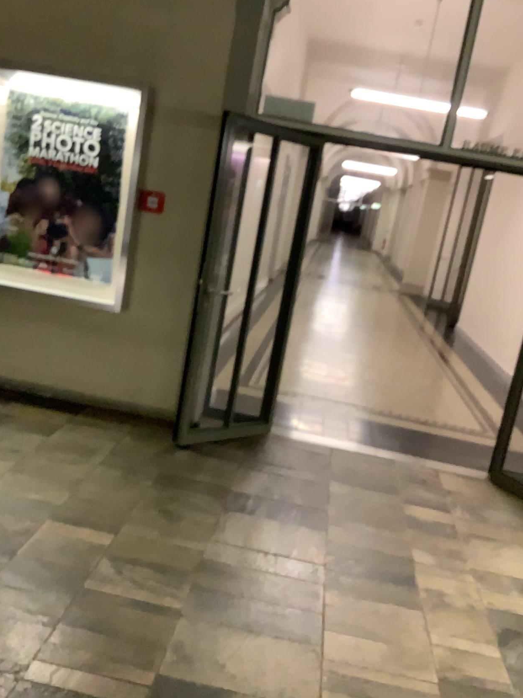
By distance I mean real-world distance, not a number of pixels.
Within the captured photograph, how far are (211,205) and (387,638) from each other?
274 centimetres

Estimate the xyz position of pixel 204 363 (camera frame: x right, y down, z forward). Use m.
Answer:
(-0.36, 0.09, 4.36)

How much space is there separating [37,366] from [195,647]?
112 inches

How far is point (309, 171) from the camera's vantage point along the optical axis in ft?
15.5

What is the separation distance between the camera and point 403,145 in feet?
14.5

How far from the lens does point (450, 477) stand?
15.3ft

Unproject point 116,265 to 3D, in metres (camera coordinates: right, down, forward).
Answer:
(-0.98, -0.56, 4.55)

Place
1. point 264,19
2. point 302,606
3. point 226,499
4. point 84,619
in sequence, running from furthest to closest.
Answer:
point 264,19, point 226,499, point 302,606, point 84,619

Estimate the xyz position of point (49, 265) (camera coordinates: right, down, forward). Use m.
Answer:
(-1.46, -0.57, 4.68)

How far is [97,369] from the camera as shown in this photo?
482 centimetres

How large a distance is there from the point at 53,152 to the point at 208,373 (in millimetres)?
1815

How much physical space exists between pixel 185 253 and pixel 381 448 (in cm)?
199

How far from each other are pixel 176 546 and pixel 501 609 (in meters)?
1.54

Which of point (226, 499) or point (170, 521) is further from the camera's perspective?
point (226, 499)

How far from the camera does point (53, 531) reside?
315 centimetres

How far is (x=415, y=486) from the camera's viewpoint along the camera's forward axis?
4.42 meters

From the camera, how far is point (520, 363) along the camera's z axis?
4.57 metres

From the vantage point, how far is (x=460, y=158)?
4532 mm

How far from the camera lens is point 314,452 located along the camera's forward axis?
473 centimetres

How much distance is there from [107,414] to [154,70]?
2334mm

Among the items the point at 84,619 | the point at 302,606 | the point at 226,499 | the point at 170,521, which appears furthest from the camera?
the point at 226,499

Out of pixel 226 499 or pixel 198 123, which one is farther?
pixel 198 123
